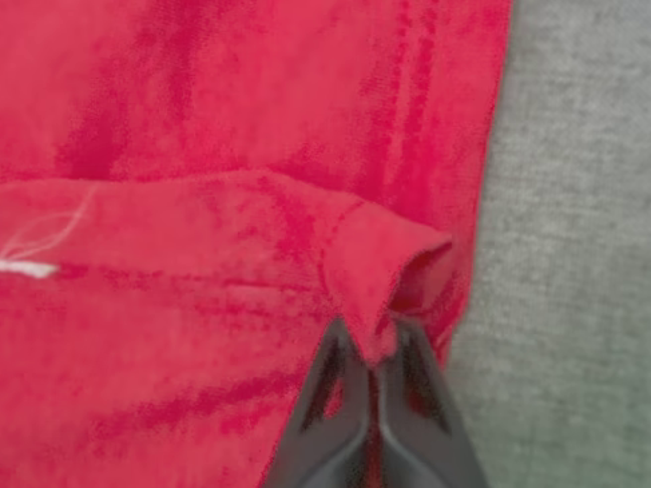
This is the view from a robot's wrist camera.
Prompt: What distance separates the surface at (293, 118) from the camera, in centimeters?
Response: 11.4cm

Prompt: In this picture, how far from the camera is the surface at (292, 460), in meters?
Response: 0.074m

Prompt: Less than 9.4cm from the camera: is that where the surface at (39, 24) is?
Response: no

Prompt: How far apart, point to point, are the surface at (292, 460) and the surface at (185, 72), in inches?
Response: 3.0in

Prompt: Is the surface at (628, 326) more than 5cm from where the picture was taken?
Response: yes

